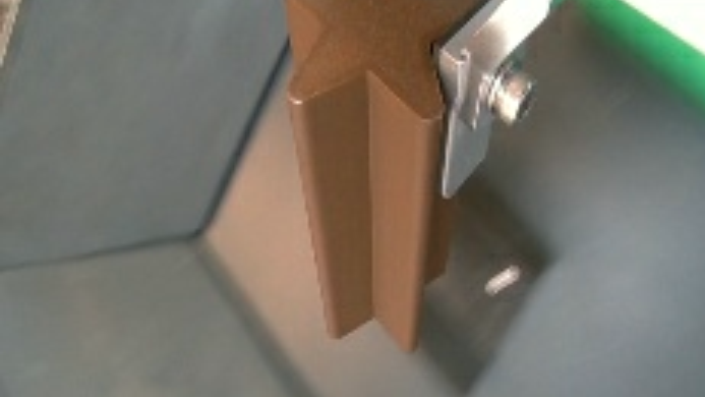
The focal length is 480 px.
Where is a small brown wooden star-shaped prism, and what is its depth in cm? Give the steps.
Location: (367, 111)
Opposite edges: (293, 132), (441, 149)
Apparent span = sqrt((441 - 293)^2 + (149 - 132)^2) = 149 px
Physical span ≈ 3.6 cm
Distance = focal length * physical span / apparent span = 480 * 3.6 / 149 = 11.6 cm
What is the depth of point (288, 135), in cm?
47.0
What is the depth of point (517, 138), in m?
0.379
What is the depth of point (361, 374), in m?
0.438
